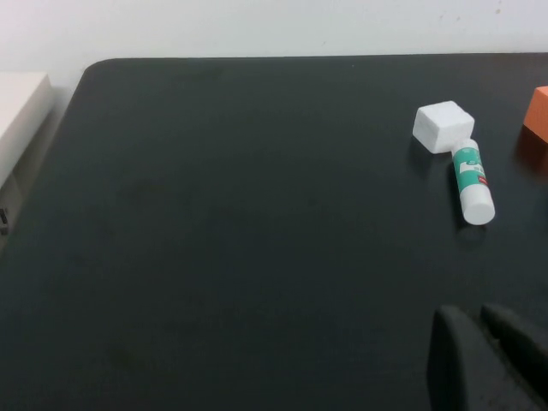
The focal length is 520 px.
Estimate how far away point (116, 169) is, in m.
0.412
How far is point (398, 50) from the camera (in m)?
0.616
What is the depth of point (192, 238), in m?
0.352
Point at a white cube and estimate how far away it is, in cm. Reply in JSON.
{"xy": [443, 125], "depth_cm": 43.0}
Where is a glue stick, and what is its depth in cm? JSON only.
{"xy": [471, 182], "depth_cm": 38.3}
